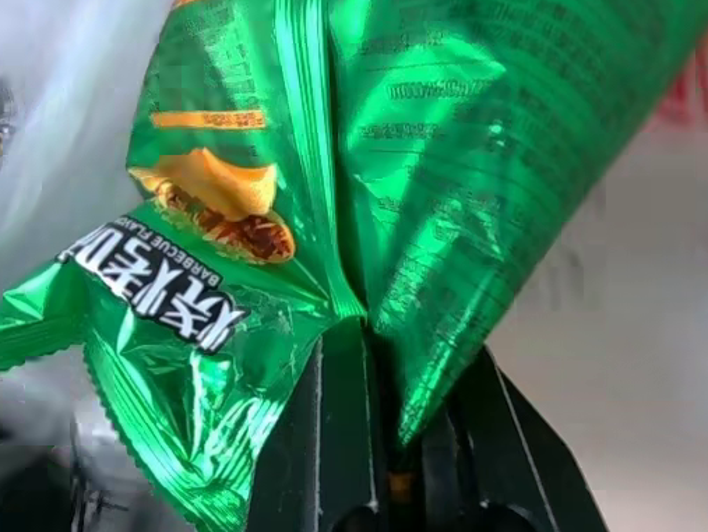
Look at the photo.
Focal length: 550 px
Distance of the surface at 391,39 from the lens in inches? Answer in JSON.
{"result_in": 3.2}

In this image, which is closer: the surface at 539,472 or the surface at 253,50? Answer in JSON.
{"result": "surface at 539,472"}

At what distance from the camera does the surface at 402,365 appear in inches? Answer in JSON.
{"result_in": 2.8}

